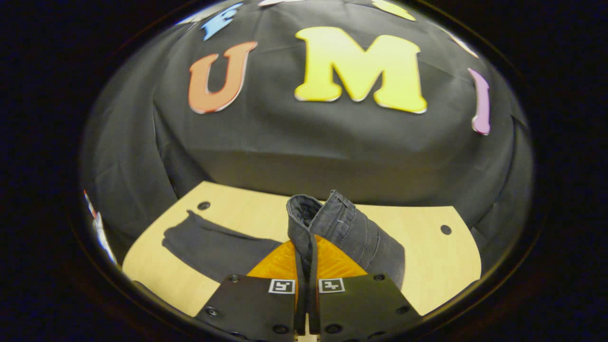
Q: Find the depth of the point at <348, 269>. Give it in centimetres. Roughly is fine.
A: 8 cm
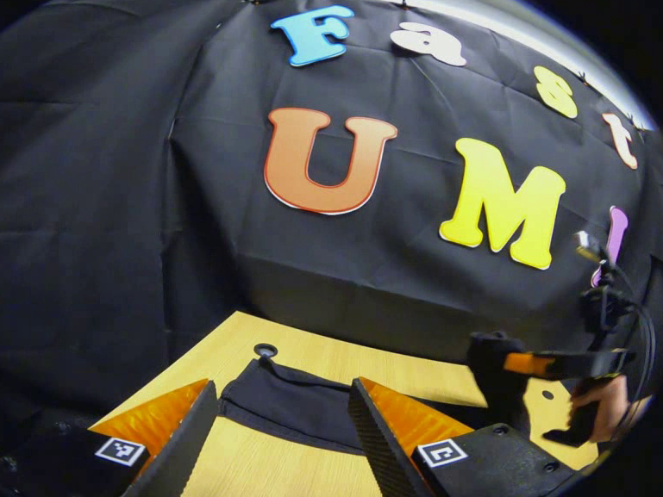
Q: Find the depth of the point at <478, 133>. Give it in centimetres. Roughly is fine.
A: 61 cm
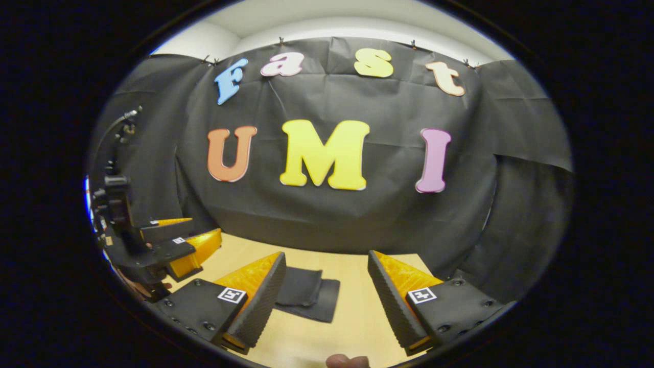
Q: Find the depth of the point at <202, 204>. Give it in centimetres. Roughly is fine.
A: 64 cm
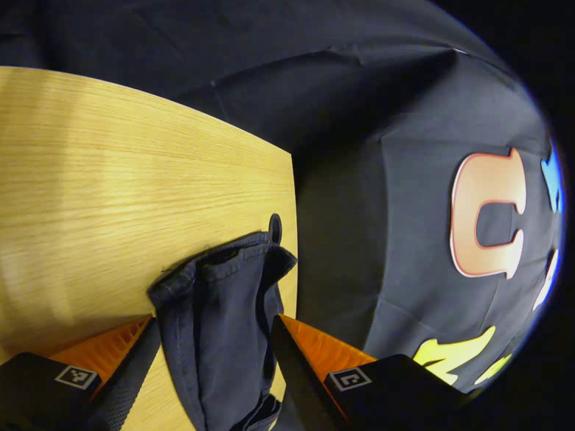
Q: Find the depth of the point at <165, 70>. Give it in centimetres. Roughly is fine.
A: 39 cm
